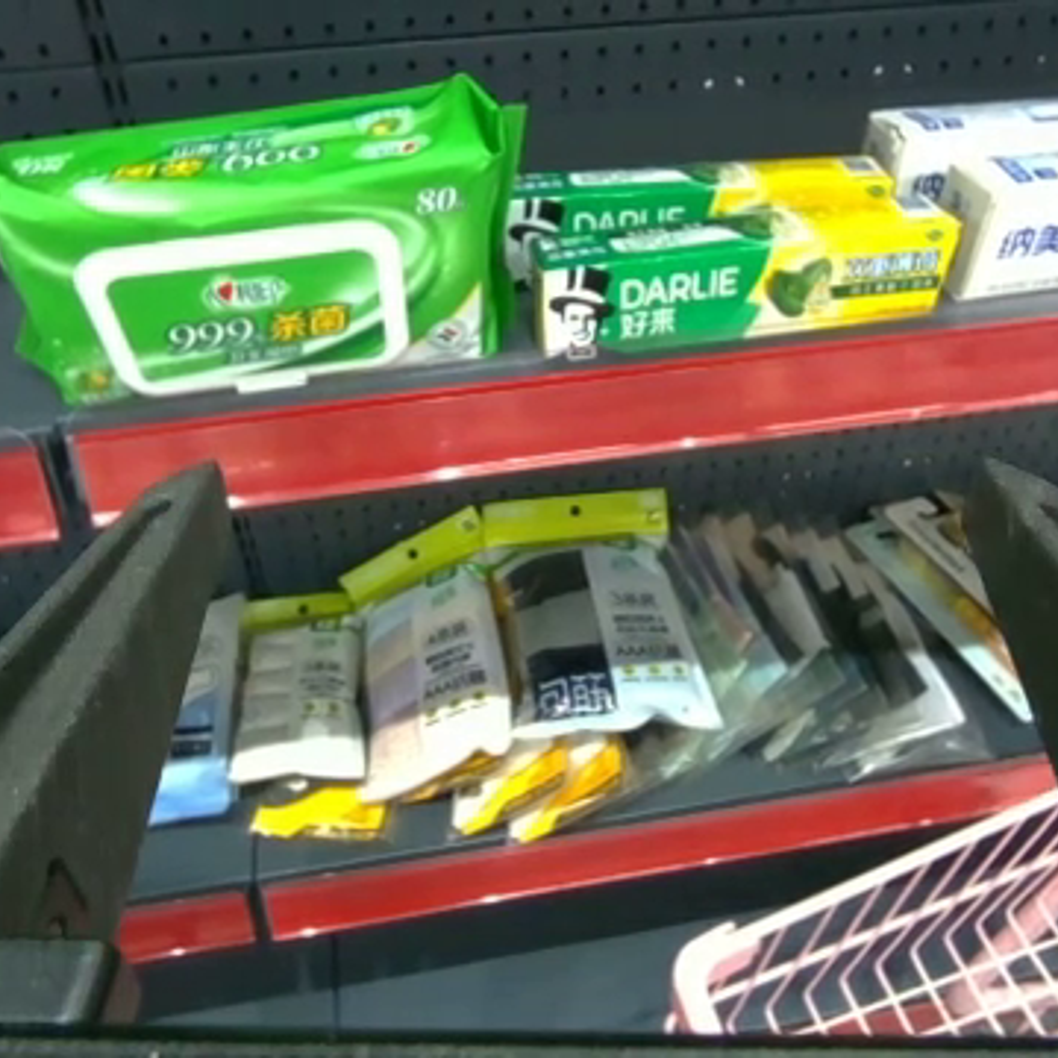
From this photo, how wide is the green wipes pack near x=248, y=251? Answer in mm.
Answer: 105 mm
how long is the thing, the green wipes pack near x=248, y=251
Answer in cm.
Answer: 18.3 cm
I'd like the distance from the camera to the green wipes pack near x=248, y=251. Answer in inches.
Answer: 13.8 in
